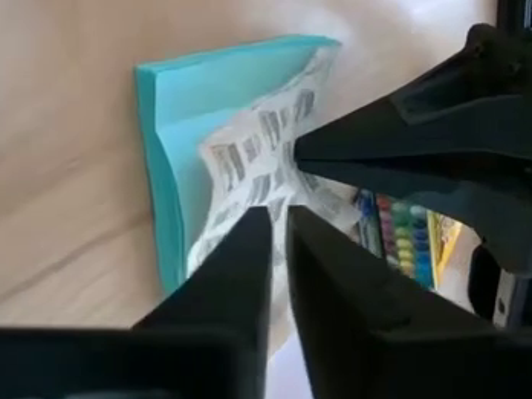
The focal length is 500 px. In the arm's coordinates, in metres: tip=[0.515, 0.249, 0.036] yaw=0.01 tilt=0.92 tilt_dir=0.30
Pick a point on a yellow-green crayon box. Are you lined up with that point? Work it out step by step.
Yellow-green crayon box: at (396, 237)
Going straight down, the gripper lands at: (165, 199)
Gap right in the picture ≈ 0.146 m
Gap up in the picture ≈ -0.046 m
Picture right, in the arm's axes = (cos(yaw), sin(yaw)) = (cos(0.01), sin(0.01)) = (1.000, 0.010)
Picture up, in the arm's axes = (-sin(yaw), cos(yaw)) = (-0.010, 1.000)
Move = gap right · picture right + gap up · picture up = 0.146 · (1.000, 0.010) + (-0.046) · (-0.010, 1.000) = (0.146, -0.045) m
Target = tip + move = (0.515, 0.249) + (0.146, -0.045) = (0.661, 0.204) m
Length of the move = √(0.146² + (-0.045)²) = 0.153 m
Lined up (within 0.02 m)? 0.153 ≥ 0.02, so no
